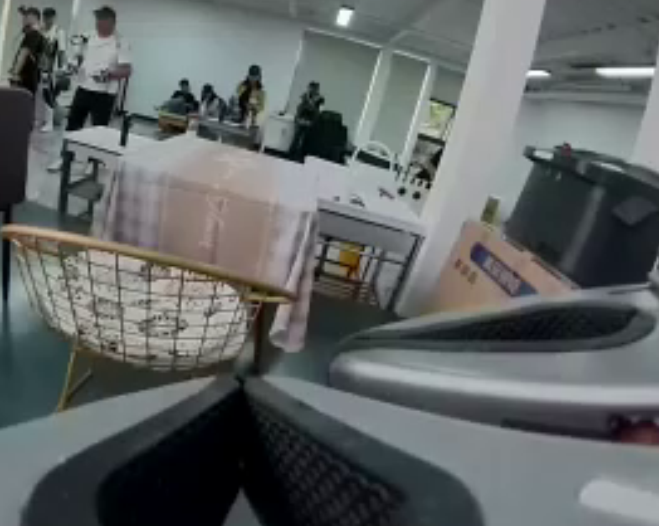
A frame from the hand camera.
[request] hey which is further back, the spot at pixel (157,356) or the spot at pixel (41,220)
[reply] spot at pixel (41,220)
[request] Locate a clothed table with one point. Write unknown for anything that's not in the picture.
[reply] (222,205)
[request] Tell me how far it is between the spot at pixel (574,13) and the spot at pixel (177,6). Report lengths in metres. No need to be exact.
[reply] 5.0
